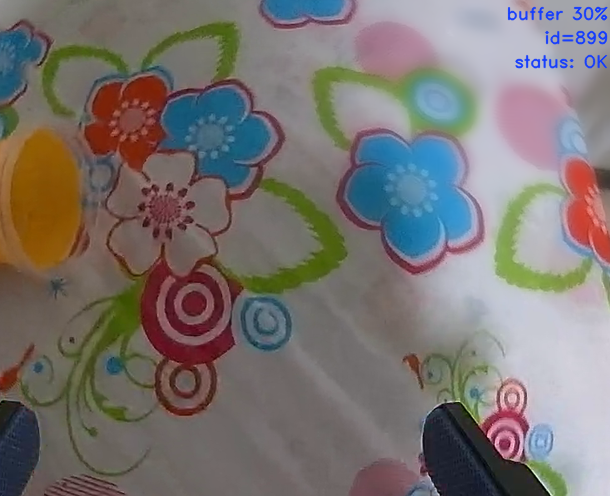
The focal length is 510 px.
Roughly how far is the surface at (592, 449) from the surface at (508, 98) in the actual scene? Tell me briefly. Around 212 mm.
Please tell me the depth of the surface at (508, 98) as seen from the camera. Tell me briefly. The depth is 301 mm.
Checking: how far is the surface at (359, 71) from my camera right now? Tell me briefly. Its depth is about 301 mm.
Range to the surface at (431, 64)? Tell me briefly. 307 mm from the camera.
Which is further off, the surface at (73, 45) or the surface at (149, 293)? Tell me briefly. The surface at (73, 45).
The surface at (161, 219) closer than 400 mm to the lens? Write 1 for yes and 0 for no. 1
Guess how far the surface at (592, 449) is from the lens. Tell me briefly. 224 mm.
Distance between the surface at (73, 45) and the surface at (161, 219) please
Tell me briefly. My estimate is 158 mm.
